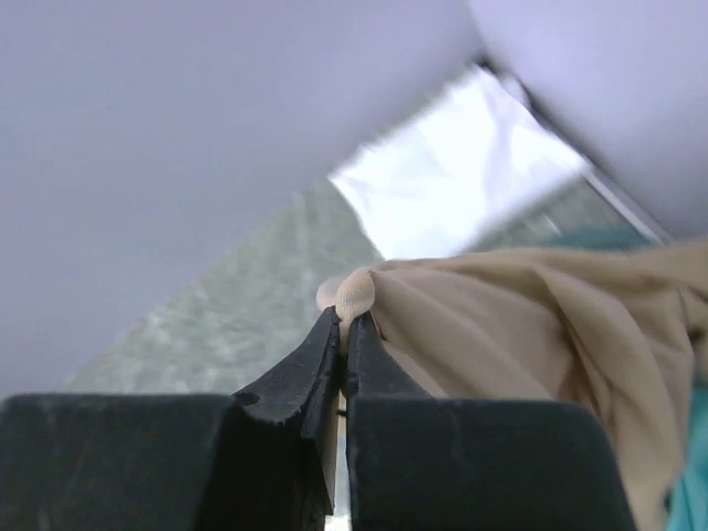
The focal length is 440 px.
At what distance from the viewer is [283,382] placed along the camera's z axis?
8.3 centimetres

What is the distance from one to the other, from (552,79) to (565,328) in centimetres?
34.4

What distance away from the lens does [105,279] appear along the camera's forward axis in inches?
28.09

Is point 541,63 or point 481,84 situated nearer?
point 541,63

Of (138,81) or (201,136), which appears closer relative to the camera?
(138,81)

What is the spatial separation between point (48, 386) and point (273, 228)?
596 millimetres

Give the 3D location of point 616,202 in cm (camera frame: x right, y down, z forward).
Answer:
(27.4, -6.6, 46.6)

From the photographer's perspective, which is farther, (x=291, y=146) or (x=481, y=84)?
(x=291, y=146)

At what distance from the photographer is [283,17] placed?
51.0 centimetres

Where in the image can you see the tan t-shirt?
(531,321)

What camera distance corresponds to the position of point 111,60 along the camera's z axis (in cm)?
47.9

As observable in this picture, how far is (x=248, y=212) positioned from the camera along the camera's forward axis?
2.354 feet

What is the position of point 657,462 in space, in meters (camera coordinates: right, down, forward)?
(0.167, 0.113, 0.245)

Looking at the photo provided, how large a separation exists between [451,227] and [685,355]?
281mm

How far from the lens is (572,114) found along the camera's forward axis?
497 millimetres

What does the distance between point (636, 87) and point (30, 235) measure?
740mm

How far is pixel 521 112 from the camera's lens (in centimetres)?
53.7

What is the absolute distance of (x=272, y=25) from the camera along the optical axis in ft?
1.685
